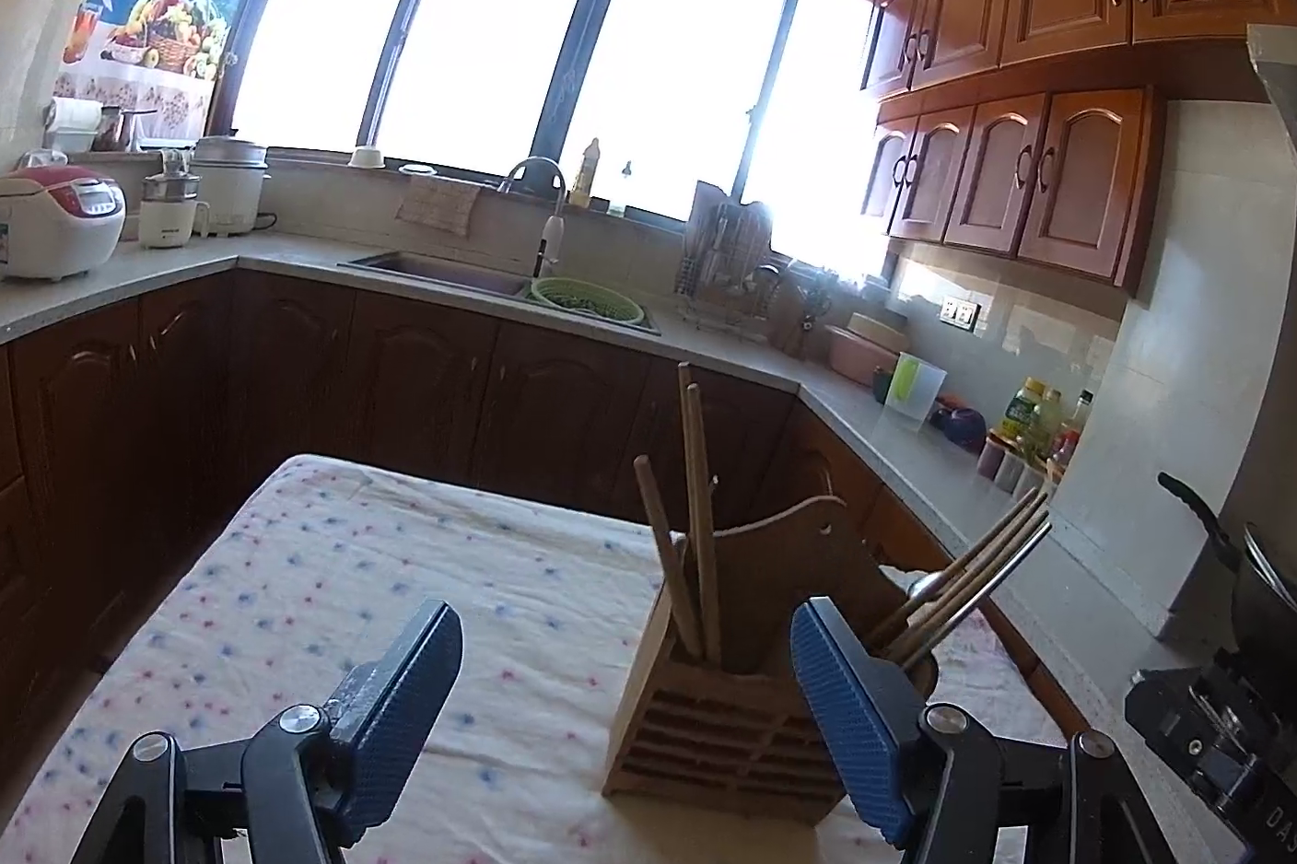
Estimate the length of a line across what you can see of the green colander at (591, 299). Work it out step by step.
Actual size ≈ 30.2 cm
Edges: (531, 285), (643, 312)
Size in pixels = √((643 - 531)² + (312 - 285)²) = 115 px
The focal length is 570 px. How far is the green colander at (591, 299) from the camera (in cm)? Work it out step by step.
Depth = focal length × actual size / size in pixels = 570 × 30.2 / 115 = 149.7 cm
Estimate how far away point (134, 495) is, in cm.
88.6
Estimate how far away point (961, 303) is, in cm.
148.0
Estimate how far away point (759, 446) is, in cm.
135.2
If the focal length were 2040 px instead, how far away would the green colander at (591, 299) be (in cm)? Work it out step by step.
Depth = focal length × actual size / size in pixels = 2040 × 30.2 / 115 = 535.7 cm
